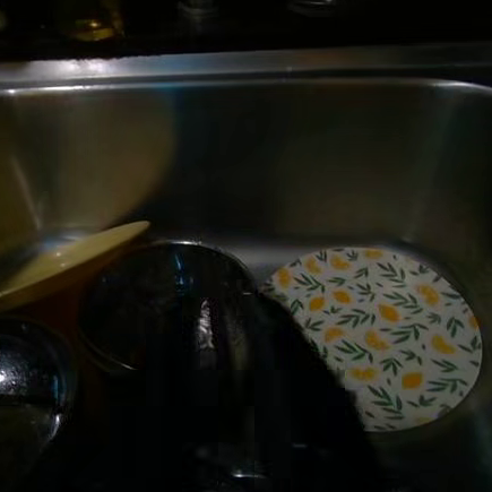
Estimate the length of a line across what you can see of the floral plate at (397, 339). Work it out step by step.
Actual span ≈ 17.2 cm
Edges: (330, 249), (449, 410)
Span in the image = √((449 - 330)² + (410 - 249)²) = 200 px
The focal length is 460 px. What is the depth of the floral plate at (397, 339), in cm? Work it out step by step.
Distance = focal length · actual span / span in the image = 460 · 17.2 / 200 = 39.6 cm
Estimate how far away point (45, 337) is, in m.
0.336
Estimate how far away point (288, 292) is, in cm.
42.9
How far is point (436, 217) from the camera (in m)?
0.389
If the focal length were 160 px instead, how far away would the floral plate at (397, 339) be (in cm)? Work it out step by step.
Distance = focal length · actual span / span in the image = 160 · 17.2 / 200 = 13.8 cm
